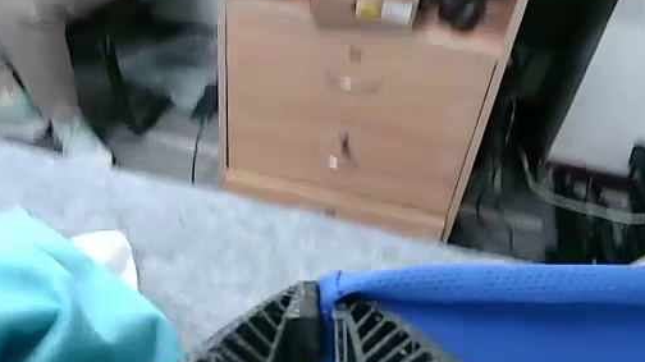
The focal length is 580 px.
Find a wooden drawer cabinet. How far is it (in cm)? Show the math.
Pixel: (361, 94)
Endpoints: (222, 70), (502, 70)
Size in the image = 502 − 222 = 280 px
Real size ≈ 49.9 cm
Distance = focal length × real size / size in the image = 580 × 49.9 / 280 = 103.4 cm
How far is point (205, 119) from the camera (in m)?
1.65
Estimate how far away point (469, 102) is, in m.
1.00
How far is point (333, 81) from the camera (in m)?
1.04
